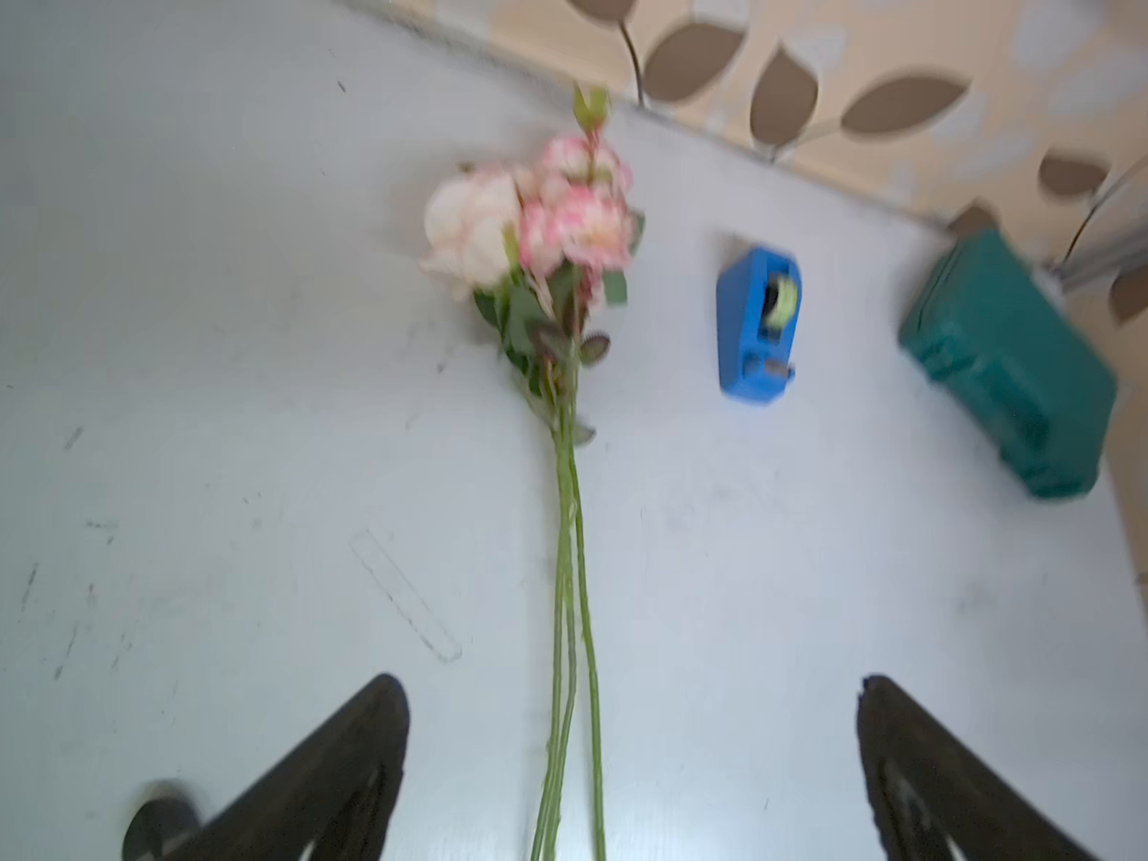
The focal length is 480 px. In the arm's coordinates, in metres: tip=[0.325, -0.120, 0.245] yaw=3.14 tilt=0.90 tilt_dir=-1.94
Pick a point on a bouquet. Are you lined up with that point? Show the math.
Bouquet: pixel (532, 234)
Spot straight below the gripper: (476, 645)
Gap right in the picture ≈ -0.001 m
Gap up in the picture ≈ 0.221 m
Picture right, in the arm's axes = (cos(yaw), sin(yaw)) = (cos(3.14), sin(3.14)) = (-1.000, 0.002)
Picture up, in the arm's axes = (-sin(yaw), cos(yaw)) = (-0.002, -1.000)
Move = gap right * picture right + gap up * picture up = -0.001 * (-1.000, 0.002) + 0.221 * (-0.002, -1.000) = (0.001, -0.221) m
Goal = tip + move = (0.325, -0.120) + (0.001, -0.221) = (0.326, -0.341) m
Distance to move = sqrt(0.001^2 + (-0.221)^2) = 0.221 m
Lined up (within 0.02 m)? 0.221 >= 0.02, so no
